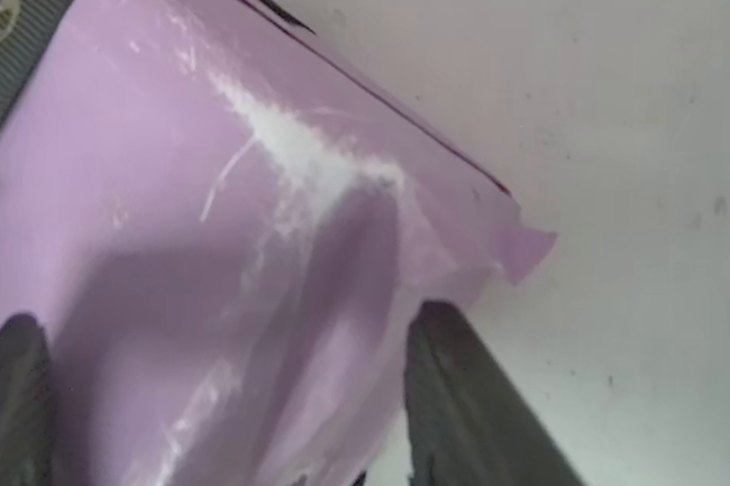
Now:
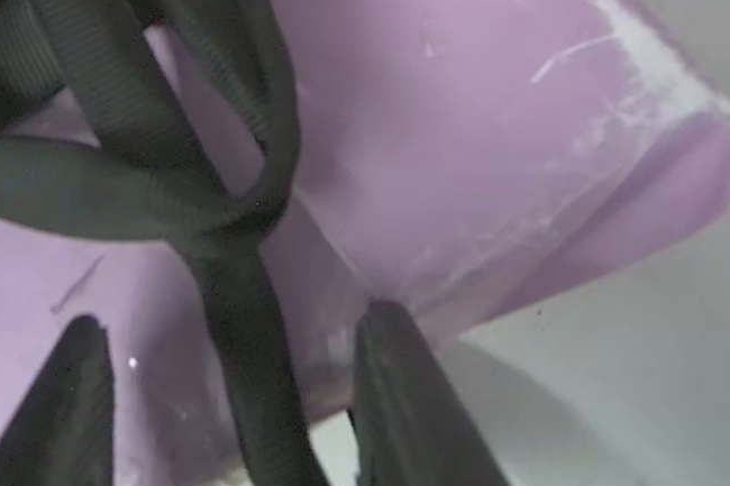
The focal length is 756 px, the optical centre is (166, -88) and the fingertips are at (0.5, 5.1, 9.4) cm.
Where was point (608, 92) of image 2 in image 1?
[263, 205]
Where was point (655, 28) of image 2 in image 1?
[305, 106]
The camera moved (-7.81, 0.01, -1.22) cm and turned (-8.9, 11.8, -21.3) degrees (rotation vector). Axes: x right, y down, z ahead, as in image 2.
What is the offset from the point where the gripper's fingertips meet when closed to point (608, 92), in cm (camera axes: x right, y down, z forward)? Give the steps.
Match in image 1: (263, 205)
Lens distortion: small
Corrected for the turn = (263, 205) rotated by (8.9, -11.8, 21.3) degrees = (21, 67)
Disparity in x = 21 - 608 = -587 px
Pixels from centre = 21 - 166 = -145 px
Depth = (focal length * move right - pixels from centre * move ahead) / disparity = (756 * (-7.81) - (-145) * (-1.22)) / (-587) = (-5904.36 - 176.9) / (-587) = -6081.26 / (-587) = 10.4 cm
Right of the camera: about 6.1 cm
Down from the camera: about 2.3 cm
Offset = (right, down, depth) - fingertips = (6.1, 2.3, 10.4) - (0.5, 5.1, 9.4) = (5.6, -2.8, 1.0) cm
Between the fingers? no
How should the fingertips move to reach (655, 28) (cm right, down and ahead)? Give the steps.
Match in image 1: (305, 106)
Lens distortion: small
Corrected for the turn = (305, 106) rotated by (8.9, -11.8, 21.3) degrees = (94, -7)
Disparity in x = 94 - 655 = -561 px
Pixels from centre = 94 - 166 = -72 px
Depth = (focal length * move right - pixels from centre * move ahead) / disparity = (756 * (-7.81) - (-72) * (-1.22)) / (-561) = (-5904.36 - 87.84) / (-561) = -5992.2 / (-561) = 10.7 cm
Right of the camera = (x - centre x) * depth / focal length = (655 - 166) * 10.7 / 756 = 6.9 cm
Down from the camera = (y - centre y) * depth / focal length = (28 - (-88)) * 10.7 / 756 = 1.6 cm
Offset = (right, down, depth) - fingertips = (6.9, 1.6, 10.7) - (0.5, 5.1, 9.4) = (6.4, -3.5, 1.3) cm
Between the fingers? no
